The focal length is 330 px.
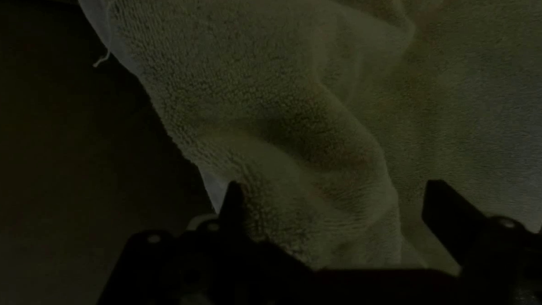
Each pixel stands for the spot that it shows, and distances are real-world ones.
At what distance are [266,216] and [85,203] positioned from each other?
14.9cm

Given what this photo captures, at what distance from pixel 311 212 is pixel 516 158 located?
225 millimetres

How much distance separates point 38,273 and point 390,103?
29.6 cm

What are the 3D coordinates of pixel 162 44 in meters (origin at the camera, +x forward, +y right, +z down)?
(0.151, -0.049, -0.049)

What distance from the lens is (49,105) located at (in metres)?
0.209

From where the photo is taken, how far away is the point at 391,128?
0.289m

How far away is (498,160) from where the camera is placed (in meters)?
0.280

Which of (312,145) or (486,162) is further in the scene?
(486,162)

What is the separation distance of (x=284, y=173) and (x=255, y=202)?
0.021m

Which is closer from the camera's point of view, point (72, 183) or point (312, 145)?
point (312, 145)

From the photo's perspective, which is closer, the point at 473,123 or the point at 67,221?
the point at 67,221

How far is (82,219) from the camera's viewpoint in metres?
0.231

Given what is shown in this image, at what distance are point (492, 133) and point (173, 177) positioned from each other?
0.864 ft

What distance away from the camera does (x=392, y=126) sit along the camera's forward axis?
0.290m

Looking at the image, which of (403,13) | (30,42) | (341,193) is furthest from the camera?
(403,13)

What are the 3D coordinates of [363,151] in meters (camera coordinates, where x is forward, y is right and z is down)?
(0.172, 0.048, 0.000)

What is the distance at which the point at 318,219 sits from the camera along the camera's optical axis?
0.502 ft

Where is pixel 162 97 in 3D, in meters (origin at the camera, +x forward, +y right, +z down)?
(0.155, -0.050, -0.025)

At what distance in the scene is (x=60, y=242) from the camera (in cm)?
22.9

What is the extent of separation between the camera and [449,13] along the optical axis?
0.928ft

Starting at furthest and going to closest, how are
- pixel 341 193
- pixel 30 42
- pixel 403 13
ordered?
pixel 403 13 > pixel 30 42 > pixel 341 193

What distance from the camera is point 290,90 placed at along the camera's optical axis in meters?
0.167

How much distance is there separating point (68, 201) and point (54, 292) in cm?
6.9
